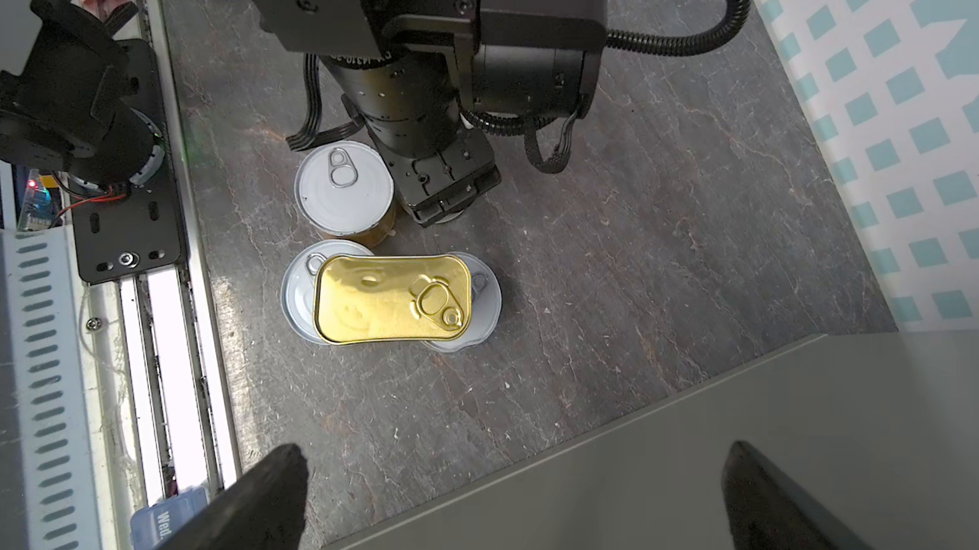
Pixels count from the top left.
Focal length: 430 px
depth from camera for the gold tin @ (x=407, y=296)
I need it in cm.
28.7 cm.
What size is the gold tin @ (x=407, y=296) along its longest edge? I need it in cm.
10.0 cm.
